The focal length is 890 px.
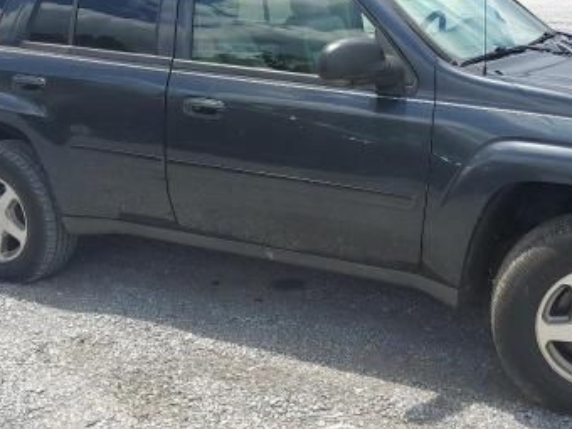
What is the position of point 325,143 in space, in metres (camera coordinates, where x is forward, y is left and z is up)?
(3.77, -0.17, 0.30)

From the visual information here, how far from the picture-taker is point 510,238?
375cm

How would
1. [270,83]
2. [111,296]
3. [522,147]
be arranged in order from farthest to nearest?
[111,296], [270,83], [522,147]

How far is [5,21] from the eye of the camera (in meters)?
4.78

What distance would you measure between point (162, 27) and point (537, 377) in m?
2.32

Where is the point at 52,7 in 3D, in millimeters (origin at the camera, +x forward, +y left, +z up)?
(4644, 1185, 1060)

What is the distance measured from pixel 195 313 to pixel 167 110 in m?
1.05

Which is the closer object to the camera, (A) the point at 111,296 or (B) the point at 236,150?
(B) the point at 236,150

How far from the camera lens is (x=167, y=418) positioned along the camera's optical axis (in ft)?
11.9

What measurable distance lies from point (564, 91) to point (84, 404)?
2273 mm

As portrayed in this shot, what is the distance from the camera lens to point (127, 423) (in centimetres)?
360

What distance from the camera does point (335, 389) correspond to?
3.77 m

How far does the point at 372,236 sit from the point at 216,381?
90 cm

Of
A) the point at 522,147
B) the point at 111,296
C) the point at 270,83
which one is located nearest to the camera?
the point at 522,147

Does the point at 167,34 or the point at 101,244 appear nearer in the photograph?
the point at 167,34

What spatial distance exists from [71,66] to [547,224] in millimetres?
2456

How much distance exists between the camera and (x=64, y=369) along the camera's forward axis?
4.05 meters

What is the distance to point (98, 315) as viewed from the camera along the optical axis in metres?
4.59

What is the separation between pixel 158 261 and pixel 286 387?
5.63 feet

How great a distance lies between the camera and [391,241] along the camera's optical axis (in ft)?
12.3

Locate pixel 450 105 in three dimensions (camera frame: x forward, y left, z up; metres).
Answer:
(3.52, -0.66, 0.44)

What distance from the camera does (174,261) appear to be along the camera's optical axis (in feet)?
17.3
